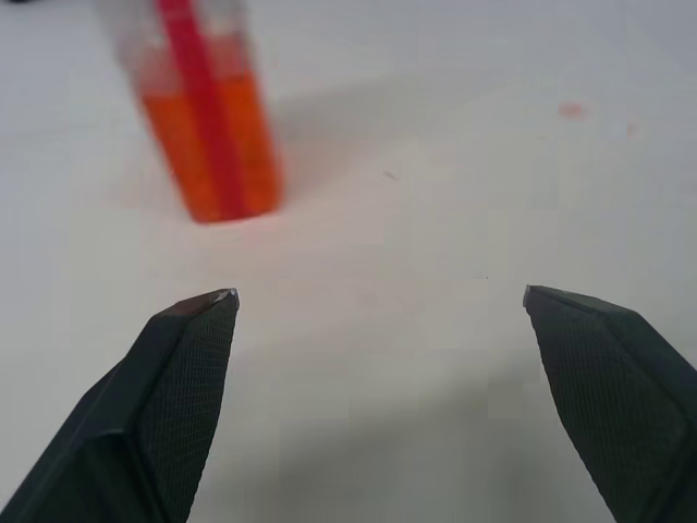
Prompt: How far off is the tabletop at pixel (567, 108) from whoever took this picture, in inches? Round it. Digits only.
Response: 9

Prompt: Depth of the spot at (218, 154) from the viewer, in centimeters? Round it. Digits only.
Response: 17

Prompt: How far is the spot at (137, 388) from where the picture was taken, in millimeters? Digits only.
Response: 63

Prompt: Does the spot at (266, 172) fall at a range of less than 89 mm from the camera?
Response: no

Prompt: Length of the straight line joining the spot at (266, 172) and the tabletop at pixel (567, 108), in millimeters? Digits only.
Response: 169

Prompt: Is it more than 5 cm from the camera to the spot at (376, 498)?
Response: yes

